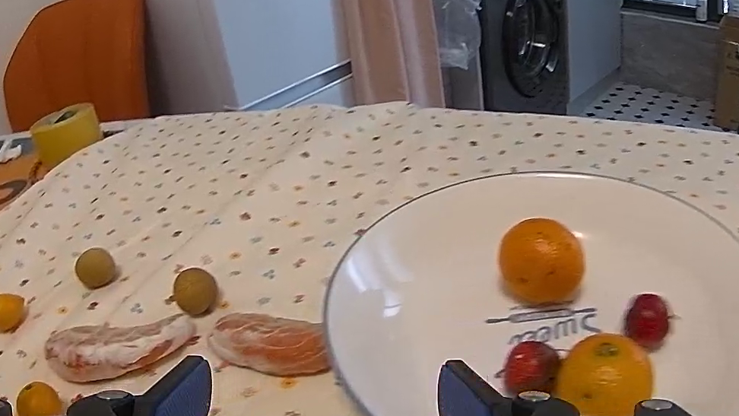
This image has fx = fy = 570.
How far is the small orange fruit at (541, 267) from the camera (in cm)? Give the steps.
Physical size ≈ 4.1 cm
Endpoints: (541, 218), (541, 304)
Size in pixels = 304 − 218 = 86 px
Depth = focal length × physical size ÷ size in pixels = 570 × 4.1 ÷ 86 = 27.2 cm
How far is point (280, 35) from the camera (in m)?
1.10
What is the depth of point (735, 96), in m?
1.80
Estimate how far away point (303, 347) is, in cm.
25.6
